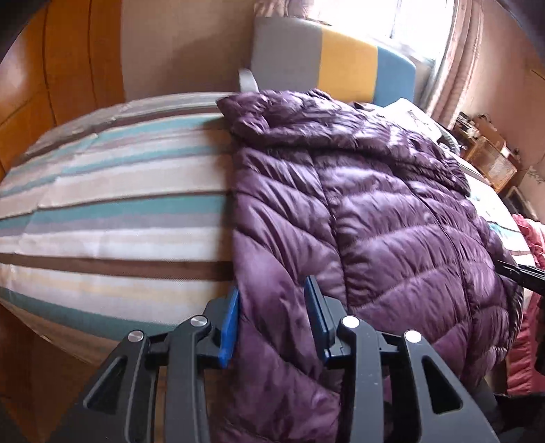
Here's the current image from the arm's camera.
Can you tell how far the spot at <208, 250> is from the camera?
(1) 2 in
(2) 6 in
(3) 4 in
(2)
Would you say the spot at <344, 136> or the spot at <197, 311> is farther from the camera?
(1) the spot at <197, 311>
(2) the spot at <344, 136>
(2)
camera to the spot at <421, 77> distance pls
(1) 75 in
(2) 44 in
(2)
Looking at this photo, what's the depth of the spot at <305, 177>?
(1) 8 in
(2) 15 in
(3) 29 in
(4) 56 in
(1)
